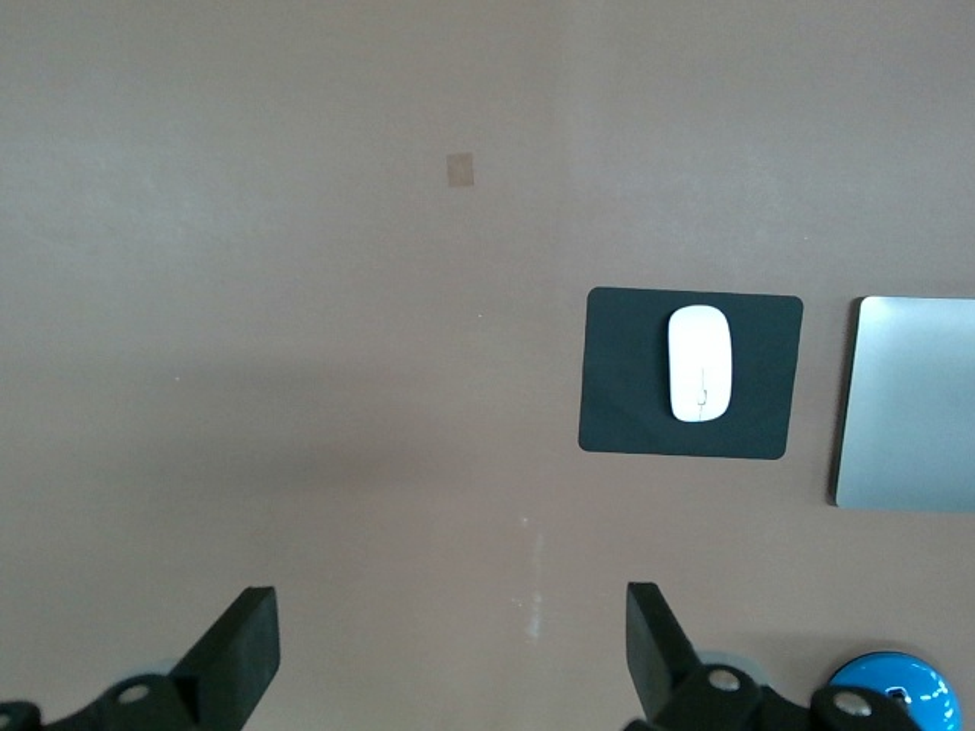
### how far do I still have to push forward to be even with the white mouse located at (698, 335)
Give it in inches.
15.6in.

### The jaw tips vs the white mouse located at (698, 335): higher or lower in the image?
Lower.

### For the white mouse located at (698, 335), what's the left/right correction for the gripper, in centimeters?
Right: 20.3cm.

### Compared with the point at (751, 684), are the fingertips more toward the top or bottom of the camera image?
Top.

